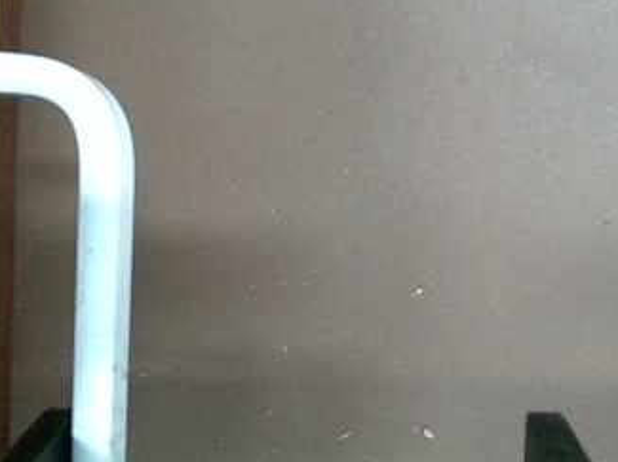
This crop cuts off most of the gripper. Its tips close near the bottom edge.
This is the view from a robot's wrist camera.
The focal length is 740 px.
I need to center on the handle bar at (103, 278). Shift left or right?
left
